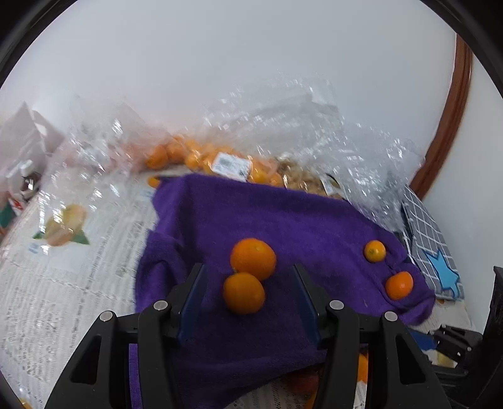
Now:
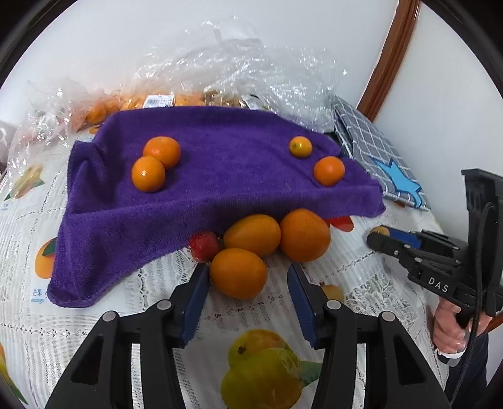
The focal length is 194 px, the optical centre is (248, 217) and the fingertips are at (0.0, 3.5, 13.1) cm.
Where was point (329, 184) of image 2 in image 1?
[397, 298]
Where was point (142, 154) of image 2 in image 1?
[233, 263]
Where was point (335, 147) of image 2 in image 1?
[403, 251]
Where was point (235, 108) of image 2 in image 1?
[318, 196]
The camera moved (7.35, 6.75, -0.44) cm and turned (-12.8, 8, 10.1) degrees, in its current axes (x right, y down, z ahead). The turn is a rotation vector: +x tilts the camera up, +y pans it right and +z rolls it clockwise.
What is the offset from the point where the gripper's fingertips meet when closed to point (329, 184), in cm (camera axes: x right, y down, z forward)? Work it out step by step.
Match in image 1: (397, 298)
Lens distortion: too large to triangulate
Depth by eye ≈ 21.8 cm
Right of the camera ≈ 9.8 cm
Down from the camera ≈ -4.1 cm
From the fingertips = (right, down, depth) − fingertips = (9.8, -4.1, 21.8) − (0.0, 3.5, 13.1) = (9.8, -7.6, 8.7) cm
Between the fingers? no
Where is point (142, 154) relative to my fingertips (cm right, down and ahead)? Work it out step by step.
Match in image 1: (233, 263)
Lens distortion: too large to triangulate
Depth by eye ≈ 16.6 cm
Right of the camera ≈ -10.6 cm
Down from the camera ≈ -6.3 cm
From the fingertips = (right, down, depth) − fingertips = (-10.6, -6.3, 16.6) − (0.0, 3.5, 13.1) = (-10.6, -9.8, 3.5) cm
Between the fingers? no
